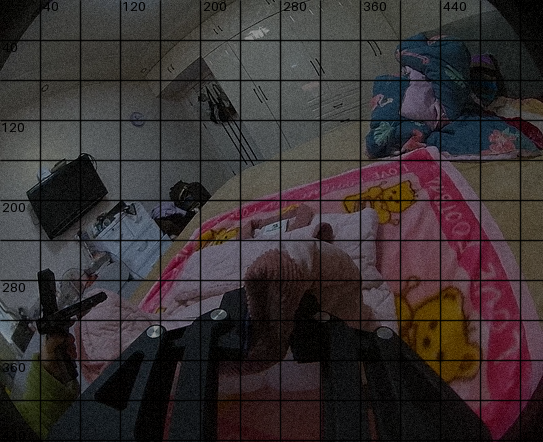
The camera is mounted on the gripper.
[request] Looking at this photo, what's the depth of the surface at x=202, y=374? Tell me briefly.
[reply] 47 millimeters from the camera.
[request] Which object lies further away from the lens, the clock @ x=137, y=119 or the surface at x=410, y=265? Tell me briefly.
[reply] The clock @ x=137, y=119, by depth.
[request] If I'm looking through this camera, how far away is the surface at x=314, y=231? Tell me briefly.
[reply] Close to 372 millimeters.
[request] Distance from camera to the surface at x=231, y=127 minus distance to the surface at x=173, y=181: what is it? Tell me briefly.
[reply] That's about 629 millimeters.
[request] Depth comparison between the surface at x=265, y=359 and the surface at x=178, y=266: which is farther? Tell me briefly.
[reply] The surface at x=178, y=266 is the farther one.
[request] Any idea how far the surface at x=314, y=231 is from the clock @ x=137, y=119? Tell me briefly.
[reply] roughly 2937 millimeters
